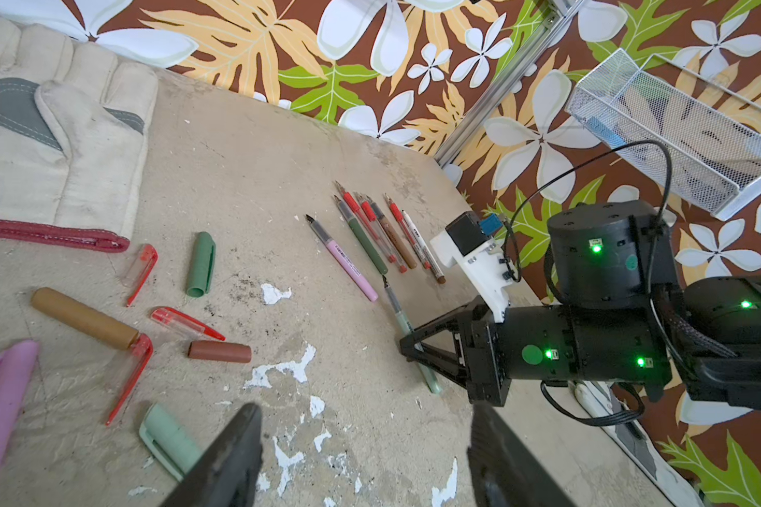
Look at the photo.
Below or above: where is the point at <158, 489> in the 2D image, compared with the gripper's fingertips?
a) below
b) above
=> a) below
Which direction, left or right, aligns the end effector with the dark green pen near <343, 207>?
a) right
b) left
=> b) left
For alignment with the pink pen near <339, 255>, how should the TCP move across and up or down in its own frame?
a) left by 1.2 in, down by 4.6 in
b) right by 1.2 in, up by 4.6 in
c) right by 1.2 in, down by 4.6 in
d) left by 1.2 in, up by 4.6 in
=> a) left by 1.2 in, down by 4.6 in
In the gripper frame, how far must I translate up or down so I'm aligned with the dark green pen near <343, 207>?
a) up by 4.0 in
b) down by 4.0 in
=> b) down by 4.0 in
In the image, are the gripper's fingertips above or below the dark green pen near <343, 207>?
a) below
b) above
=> a) below
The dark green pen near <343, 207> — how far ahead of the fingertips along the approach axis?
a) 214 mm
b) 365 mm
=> b) 365 mm
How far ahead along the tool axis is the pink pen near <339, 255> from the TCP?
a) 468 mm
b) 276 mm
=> b) 276 mm
